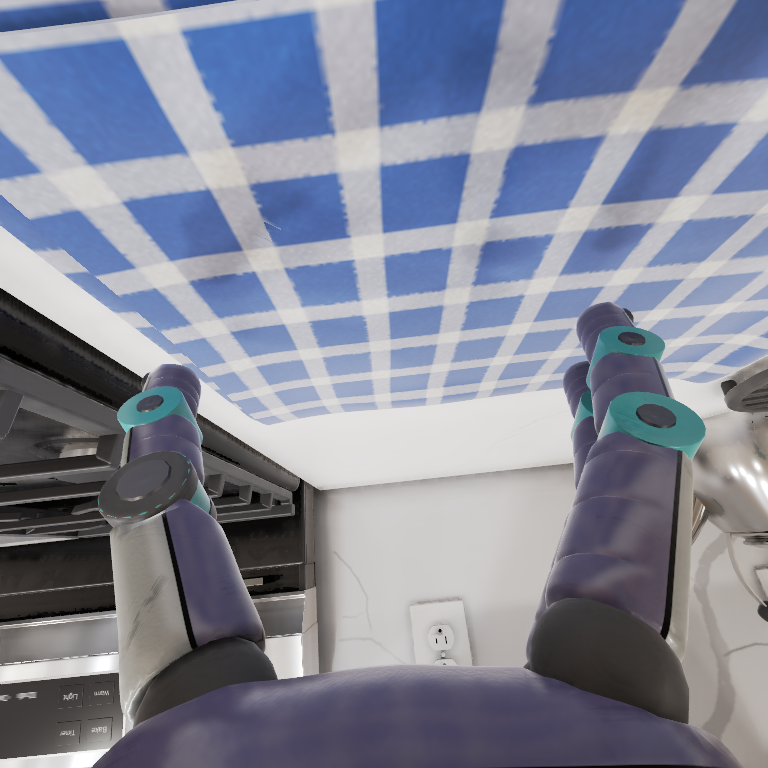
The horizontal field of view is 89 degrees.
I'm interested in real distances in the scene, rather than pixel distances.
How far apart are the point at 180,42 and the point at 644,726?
0.116 meters

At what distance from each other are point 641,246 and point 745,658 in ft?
2.168

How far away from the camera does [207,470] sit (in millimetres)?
295

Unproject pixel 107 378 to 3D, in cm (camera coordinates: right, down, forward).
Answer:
(-13.5, -0.3, 18.9)

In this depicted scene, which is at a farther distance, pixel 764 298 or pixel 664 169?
pixel 764 298

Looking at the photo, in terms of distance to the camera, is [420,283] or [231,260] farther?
[420,283]

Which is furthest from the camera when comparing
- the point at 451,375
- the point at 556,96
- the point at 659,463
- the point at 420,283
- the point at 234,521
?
the point at 234,521

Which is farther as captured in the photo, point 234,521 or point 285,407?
point 234,521

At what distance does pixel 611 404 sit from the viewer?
7.2 cm

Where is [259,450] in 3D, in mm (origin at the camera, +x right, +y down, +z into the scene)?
(-115, 62, 360)

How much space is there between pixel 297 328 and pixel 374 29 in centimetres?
11.1

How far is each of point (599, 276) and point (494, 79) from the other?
9.8 centimetres

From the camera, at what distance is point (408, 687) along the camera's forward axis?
0.129ft

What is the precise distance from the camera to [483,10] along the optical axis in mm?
70

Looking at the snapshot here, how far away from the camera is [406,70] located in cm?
7.8

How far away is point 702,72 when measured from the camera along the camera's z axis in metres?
0.085

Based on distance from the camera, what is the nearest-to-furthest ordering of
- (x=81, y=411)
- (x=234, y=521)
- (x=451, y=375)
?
(x=81, y=411)
(x=451, y=375)
(x=234, y=521)

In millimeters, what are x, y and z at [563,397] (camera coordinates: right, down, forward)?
(140, 11, 303)

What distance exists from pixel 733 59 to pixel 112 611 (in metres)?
0.679

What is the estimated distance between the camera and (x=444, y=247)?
0.428 ft

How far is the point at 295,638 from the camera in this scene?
45.0 cm

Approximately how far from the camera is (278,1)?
66 mm

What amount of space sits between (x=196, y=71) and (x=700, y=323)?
23.8 cm
